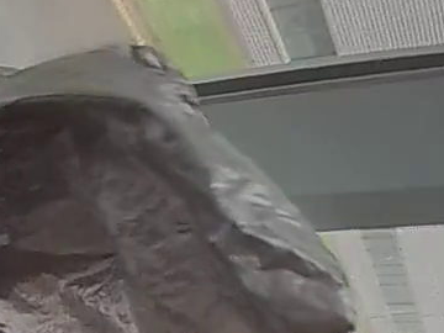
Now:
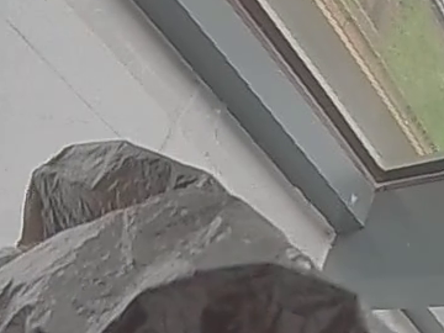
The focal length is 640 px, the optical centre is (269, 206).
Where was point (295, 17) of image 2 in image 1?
out of view
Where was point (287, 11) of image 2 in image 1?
out of view
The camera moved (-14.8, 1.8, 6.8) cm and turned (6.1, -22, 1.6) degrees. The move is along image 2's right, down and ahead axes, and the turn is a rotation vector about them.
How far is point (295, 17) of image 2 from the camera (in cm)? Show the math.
In image 1: out of view, so can't triangulate
Depth by eye ≈ 67.0 cm
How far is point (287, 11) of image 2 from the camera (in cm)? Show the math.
In image 1: out of view, so can't triangulate
Depth by eye ≈ 66.5 cm
